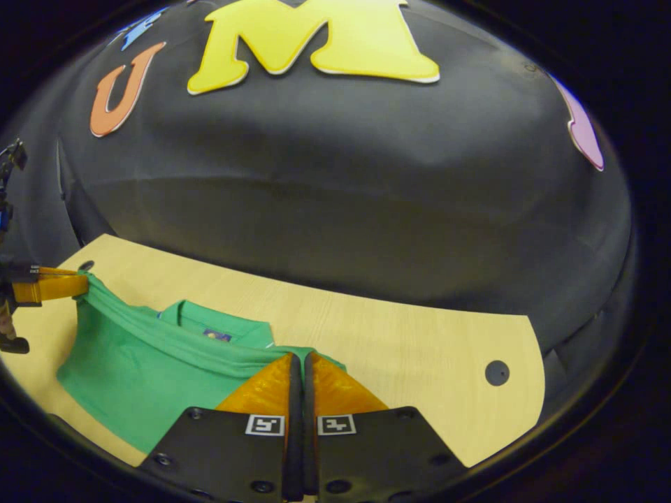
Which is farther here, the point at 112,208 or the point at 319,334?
the point at 112,208

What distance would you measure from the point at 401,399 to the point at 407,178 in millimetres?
288

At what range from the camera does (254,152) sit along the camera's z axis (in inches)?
9.81

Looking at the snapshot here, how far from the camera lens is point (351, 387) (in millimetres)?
94

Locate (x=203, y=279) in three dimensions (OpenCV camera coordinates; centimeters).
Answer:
(-22.7, 5.6, 33.6)

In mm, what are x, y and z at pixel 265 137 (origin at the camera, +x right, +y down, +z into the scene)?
(-81, -164, 236)

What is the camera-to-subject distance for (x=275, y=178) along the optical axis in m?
0.267

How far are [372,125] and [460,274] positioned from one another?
0.856 ft

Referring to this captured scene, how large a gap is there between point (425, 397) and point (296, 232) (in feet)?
1.008

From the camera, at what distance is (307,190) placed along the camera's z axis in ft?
0.888

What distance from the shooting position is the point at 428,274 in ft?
1.033

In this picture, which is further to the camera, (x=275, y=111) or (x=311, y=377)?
(x=275, y=111)

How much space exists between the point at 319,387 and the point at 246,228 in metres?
0.290

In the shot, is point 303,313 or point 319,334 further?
point 303,313

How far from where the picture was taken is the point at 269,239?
32.9cm

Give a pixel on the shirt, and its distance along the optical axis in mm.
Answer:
(145, 362), 167 mm

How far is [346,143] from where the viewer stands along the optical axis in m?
0.228

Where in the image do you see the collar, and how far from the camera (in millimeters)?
[212, 323], 254 millimeters

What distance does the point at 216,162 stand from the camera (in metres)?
0.263
